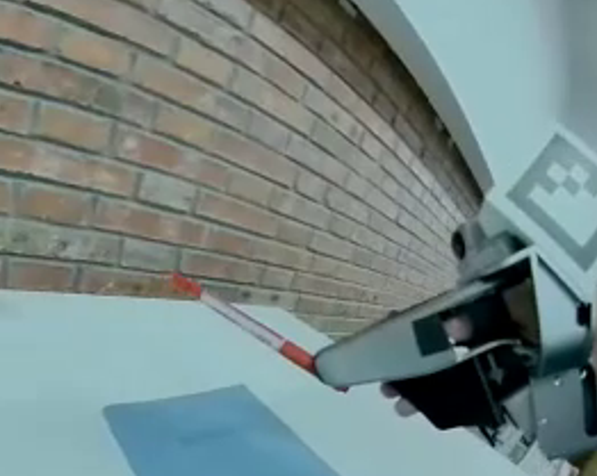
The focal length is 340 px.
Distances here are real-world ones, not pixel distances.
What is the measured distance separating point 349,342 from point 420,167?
1.194 meters

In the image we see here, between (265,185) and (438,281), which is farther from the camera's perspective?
(438,281)

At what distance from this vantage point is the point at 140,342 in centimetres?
34.4

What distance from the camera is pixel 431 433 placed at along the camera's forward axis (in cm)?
41.8

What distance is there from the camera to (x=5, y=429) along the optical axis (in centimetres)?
14.6

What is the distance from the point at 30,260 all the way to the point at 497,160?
1674mm

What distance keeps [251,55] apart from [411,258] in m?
1.067

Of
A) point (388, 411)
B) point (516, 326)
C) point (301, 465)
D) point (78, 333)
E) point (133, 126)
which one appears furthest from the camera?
point (133, 126)

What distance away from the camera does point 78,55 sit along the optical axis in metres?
0.424

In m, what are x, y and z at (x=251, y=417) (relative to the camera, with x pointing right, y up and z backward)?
(-0.037, -0.159, -0.277)

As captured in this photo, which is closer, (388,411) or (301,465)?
(301,465)

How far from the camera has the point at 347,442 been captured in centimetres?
31.7

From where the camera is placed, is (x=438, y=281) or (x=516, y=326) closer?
(x=516, y=326)

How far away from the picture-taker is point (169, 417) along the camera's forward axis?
0.230 metres

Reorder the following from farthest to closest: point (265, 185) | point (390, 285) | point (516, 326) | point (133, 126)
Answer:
point (390, 285), point (265, 185), point (133, 126), point (516, 326)

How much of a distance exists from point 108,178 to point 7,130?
0.167 metres

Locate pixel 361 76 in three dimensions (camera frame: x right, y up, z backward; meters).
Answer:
(0.165, 0.408, -0.892)

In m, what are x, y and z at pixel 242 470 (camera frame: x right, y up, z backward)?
(-0.034, -0.165, -0.208)

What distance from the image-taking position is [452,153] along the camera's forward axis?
4.732 feet

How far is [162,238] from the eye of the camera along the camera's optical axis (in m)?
0.602

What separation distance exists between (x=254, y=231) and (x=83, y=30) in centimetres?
49.6

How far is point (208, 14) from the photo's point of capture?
1.830 feet

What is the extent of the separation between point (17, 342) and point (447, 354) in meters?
0.344
